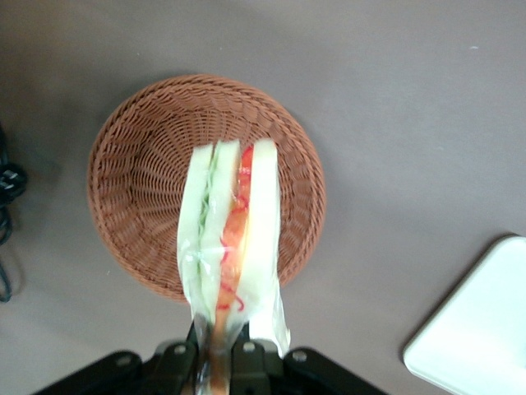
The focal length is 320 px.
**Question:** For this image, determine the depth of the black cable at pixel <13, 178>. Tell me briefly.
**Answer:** About 42.2 cm from the camera.

